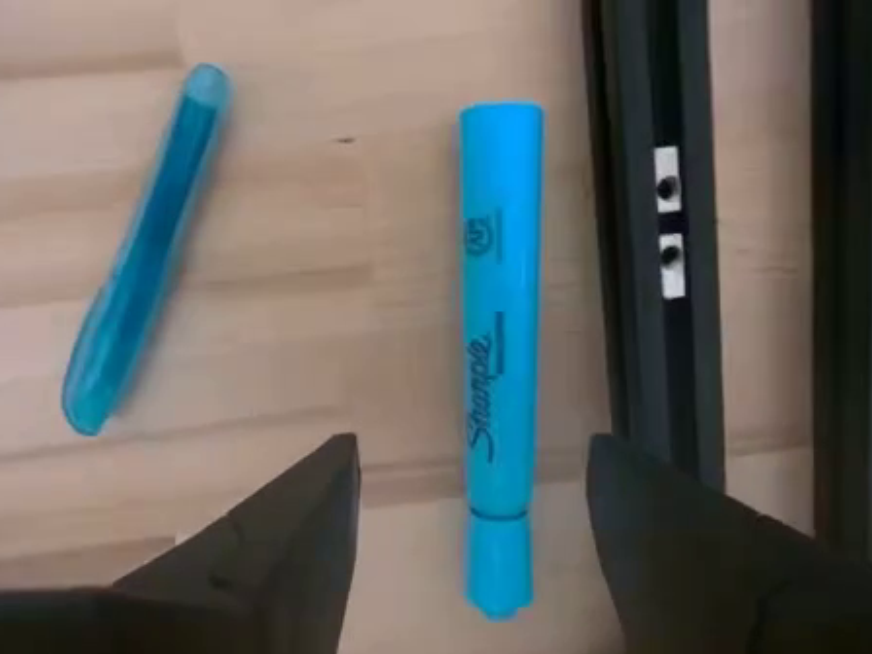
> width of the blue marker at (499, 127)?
0.6 inches
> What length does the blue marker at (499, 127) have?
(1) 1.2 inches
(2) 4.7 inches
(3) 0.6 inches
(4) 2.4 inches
2
